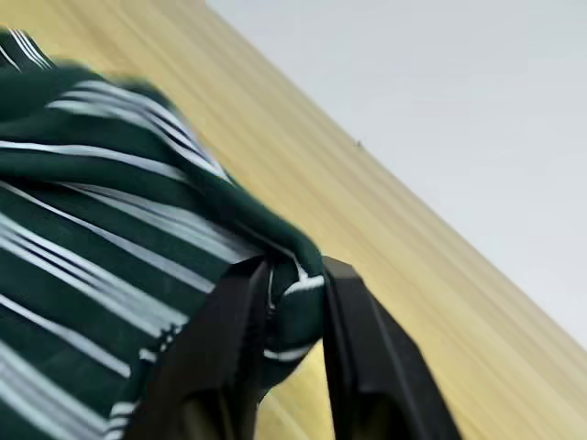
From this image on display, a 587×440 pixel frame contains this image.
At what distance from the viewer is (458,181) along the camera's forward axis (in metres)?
0.495

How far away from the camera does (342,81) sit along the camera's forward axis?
0.533 meters

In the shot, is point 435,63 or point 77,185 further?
point 435,63

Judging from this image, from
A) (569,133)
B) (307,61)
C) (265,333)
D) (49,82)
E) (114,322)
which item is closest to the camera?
(265,333)

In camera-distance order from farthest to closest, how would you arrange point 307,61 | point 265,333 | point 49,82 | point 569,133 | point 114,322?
point 307,61 > point 569,133 > point 49,82 > point 114,322 > point 265,333

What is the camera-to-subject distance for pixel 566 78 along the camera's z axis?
383 mm

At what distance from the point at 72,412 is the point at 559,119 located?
0.607 m

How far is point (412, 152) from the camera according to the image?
0.516m

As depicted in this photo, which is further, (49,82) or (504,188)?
(504,188)

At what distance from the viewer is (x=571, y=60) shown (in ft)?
1.227

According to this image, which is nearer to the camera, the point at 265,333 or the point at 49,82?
the point at 265,333

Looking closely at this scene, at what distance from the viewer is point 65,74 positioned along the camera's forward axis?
16.9cm

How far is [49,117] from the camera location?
14.7cm

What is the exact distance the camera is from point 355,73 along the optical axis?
1.699 ft

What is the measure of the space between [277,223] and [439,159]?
49.8 cm

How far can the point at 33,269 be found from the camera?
12.0 cm

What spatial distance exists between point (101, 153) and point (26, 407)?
109 millimetres

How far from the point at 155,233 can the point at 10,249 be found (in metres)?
0.060

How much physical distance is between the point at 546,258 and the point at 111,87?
628mm

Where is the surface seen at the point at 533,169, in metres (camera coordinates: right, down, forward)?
(0.376, -0.108, 0.436)

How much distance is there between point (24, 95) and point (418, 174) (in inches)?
21.06

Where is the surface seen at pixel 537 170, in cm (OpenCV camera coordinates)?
(38.2, -10.4, 43.5)

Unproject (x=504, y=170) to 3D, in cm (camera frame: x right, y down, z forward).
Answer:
(34.5, -10.9, 45.6)
